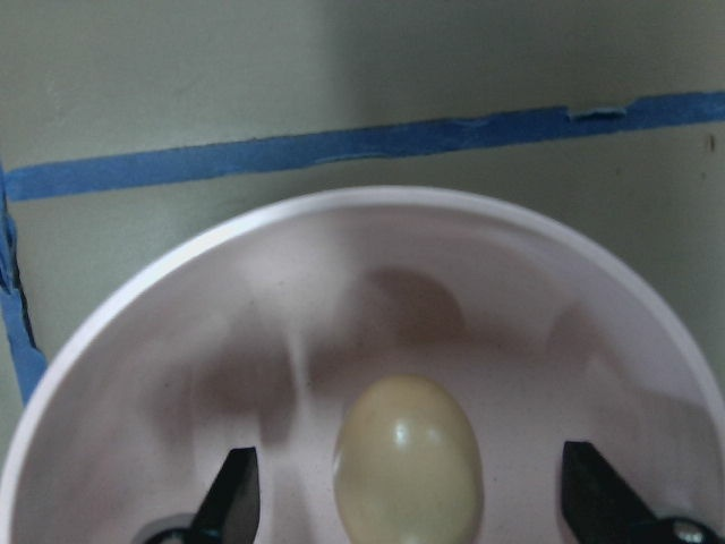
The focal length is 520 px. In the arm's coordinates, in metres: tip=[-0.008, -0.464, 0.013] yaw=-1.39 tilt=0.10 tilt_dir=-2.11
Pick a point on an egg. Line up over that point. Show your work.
Egg: pixel (408, 458)
Where the gripper would land: (406, 461)
Error right in the picture: about -0.002 m
Error up in the picture: about 0.008 m
Picture right, in the arm's axes = (cos(yaw), sin(yaw)) = (cos(-1.39), sin(-1.39)) = (0.180, -0.984)
Picture up, in the arm's axes = (-sin(yaw), cos(yaw)) = (0.984, 0.180)
Move = error right * picture right + error up * picture up = -0.002 * (0.180, -0.984) + 0.008 * (0.984, 0.180) = (0.008, 0.003) m
Target = tip + move = (-0.008, -0.464) + (0.008, 0.003) = (0.000, -0.461) m
Distance to move = sqrt(0.008^2 + 0.003^2) = 0.009 m
Lined up to begin with (within 0.02 m)? 0.009 < 0.02, so yes
